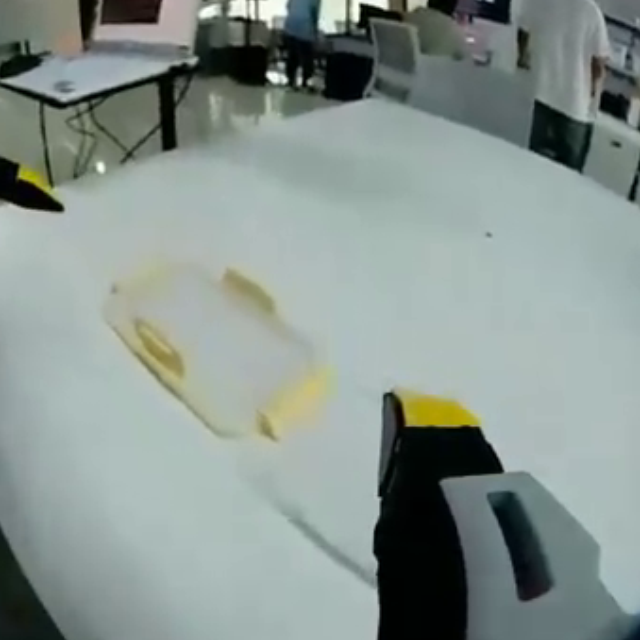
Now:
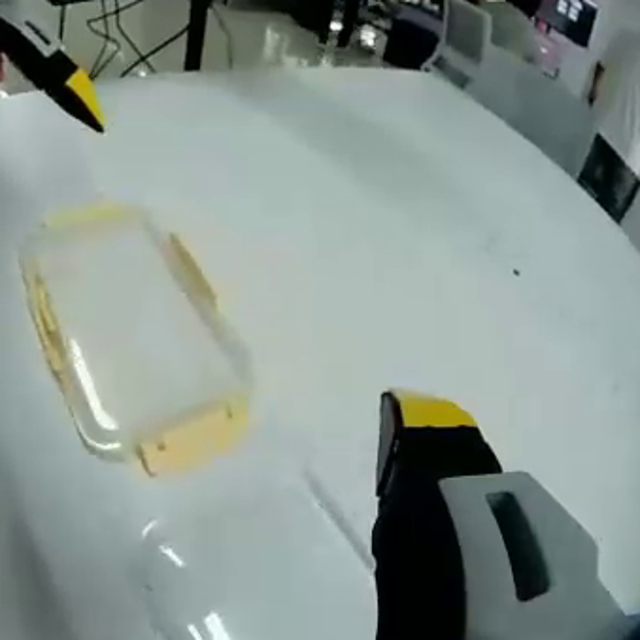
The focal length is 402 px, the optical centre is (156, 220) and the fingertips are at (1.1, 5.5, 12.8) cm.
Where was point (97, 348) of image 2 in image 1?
[202, 361]
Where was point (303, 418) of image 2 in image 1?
[366, 377]
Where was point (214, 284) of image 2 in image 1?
[272, 295]
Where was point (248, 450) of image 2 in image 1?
[336, 409]
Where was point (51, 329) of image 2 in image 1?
[167, 354]
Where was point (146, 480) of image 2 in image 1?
[271, 445]
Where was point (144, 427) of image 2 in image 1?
[257, 410]
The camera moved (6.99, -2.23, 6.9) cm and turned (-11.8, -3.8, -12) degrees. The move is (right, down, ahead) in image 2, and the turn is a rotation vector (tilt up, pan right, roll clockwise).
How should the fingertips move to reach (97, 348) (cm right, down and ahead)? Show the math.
In image 1: (202, 361)
Lens distortion: small
With the camera's turn undone = (202, 361) rotated by (11.8, 3.8, 12) degrees = (205, 283)
Parallax in x = 205 − 97 = 108 px
Pixels from centre = 205 − 156 = 49 px
Depth = (focal length × move right − pixels from centre × move ahead) ÷ parallax = (402 × 6.99 − 49 × 6.9) ÷ 108 = (2809.98 − 338.1) ÷ 108 = 2471.88 ÷ 108 = 22.9 cm
Right of the camera ≈ -3.5 cm
Down from the camera ≈ 7.6 cm
Offset = (right, down, depth) − fingertips = (-3.5, 7.6, 22.9) − (1.1, 5.5, 12.8) = (-4.6, 2.1, 10.1) cm
Is that point where the fingertips would close? no
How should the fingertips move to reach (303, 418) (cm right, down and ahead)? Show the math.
In image 1: (366, 377)
Lens distortion: too large to triangulate
Estimated depth ≈ 20.5 cm
Right of the camera ≈ 8.6 cm
Down from the camera ≈ 11.7 cm
Offset = (right, down, depth) − fingertips = (8.6, 11.7, 20.5) − (1.1, 5.5, 12.8) = (7.5, 6.2, 7.7) cm
Is that point where the fingertips would close? no
